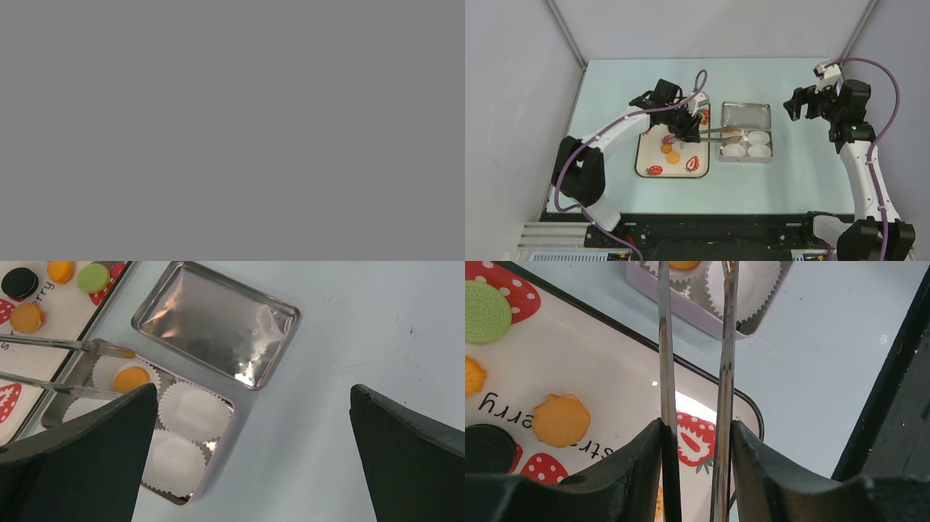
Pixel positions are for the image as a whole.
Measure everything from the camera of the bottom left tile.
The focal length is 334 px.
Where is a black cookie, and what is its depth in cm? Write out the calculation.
Location: (19, 283)
Edge pixels: (9, 297), (29, 270)
Apparent size = √((29 - 9)² + (297 - 270)²) = 34 px
Actual size ≈ 4.6 cm
Distance from the camera = focal length · actual size / apparent size = 334 · 4.6 / 34 = 45.2 cm
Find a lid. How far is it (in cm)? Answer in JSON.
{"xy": [217, 321], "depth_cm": 42.5}
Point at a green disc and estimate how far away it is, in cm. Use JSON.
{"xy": [94, 276], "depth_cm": 45.3}
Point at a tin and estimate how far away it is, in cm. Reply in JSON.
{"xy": [220, 440], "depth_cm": 35.1}
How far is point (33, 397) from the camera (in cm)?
40.9
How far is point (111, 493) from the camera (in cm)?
10.2
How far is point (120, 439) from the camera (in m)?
0.109
